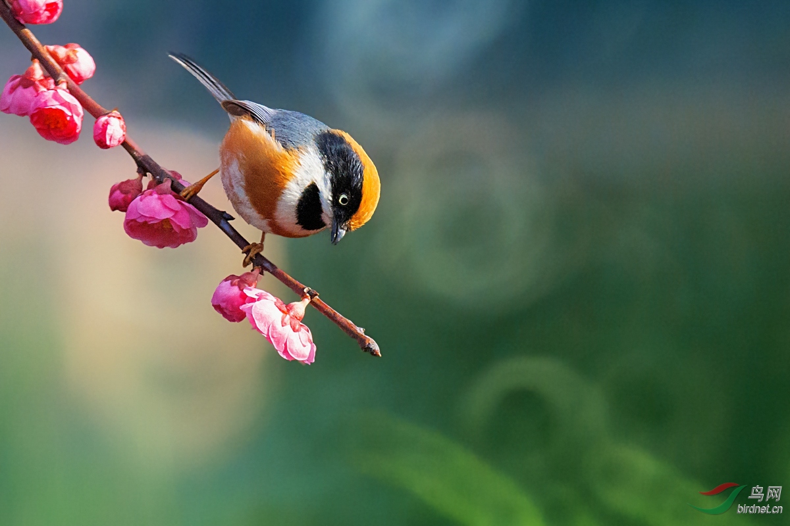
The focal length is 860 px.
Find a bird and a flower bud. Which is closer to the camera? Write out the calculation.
Bird: pixel (288, 169), depth ≈ 28.5 cm
Flower bud: pixel (162, 218), depth ≈ 23.9 cm
Compare the depths: 23.9 < 28.5
Answer: flower bud
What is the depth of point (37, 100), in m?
0.238
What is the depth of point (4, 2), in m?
0.244
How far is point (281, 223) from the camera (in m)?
0.283
